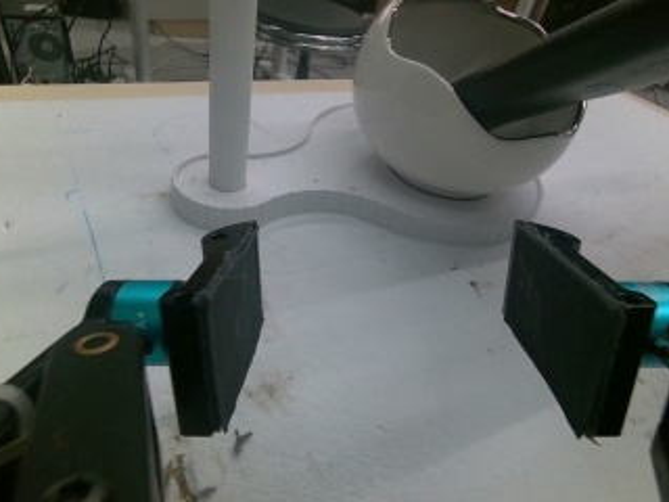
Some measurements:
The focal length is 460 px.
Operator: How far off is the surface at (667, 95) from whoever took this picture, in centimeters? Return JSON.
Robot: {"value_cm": 283.6}
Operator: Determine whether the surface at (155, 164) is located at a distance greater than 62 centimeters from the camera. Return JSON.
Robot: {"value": false}
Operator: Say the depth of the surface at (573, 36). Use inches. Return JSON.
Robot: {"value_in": 7.0}
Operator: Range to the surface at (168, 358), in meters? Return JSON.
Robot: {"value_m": 0.080}
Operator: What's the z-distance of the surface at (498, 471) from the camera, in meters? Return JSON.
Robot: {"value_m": 0.165}
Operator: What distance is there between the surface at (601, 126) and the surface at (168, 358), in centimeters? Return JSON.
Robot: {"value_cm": 53.4}
